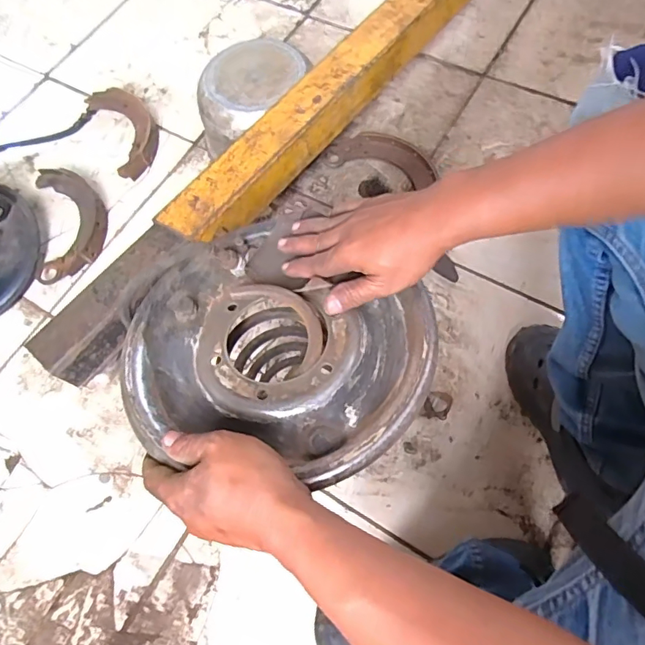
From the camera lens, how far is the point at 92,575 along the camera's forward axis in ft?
2.092

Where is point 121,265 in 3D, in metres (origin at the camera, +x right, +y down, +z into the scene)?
(-0.261, -0.074, 0.627)

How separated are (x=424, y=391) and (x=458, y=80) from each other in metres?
0.785

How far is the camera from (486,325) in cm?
73.3

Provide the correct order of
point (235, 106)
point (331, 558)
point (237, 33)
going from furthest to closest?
1. point (237, 33)
2. point (235, 106)
3. point (331, 558)

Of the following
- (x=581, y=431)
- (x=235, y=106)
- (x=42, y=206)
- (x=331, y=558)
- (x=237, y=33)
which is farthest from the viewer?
(x=237, y=33)

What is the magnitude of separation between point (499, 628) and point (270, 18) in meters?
1.145

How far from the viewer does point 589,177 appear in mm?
322

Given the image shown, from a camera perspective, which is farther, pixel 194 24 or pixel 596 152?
pixel 194 24

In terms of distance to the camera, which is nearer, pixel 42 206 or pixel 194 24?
pixel 42 206

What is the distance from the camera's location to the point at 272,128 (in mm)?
685

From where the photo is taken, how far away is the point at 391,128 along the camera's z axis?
0.896 m

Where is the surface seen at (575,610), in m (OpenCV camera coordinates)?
(0.154, 0.175, 0.294)

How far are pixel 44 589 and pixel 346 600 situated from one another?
572mm

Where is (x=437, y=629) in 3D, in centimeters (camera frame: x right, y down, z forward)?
(5.5, 14.8, 23.3)

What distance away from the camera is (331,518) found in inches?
11.76

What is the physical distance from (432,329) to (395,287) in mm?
47

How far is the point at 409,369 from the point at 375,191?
0.484 m

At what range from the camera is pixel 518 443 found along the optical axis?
660 mm

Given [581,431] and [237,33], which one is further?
[237,33]

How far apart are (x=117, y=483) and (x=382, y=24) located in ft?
2.586

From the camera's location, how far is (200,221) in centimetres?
64.2

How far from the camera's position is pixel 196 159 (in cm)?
88.6
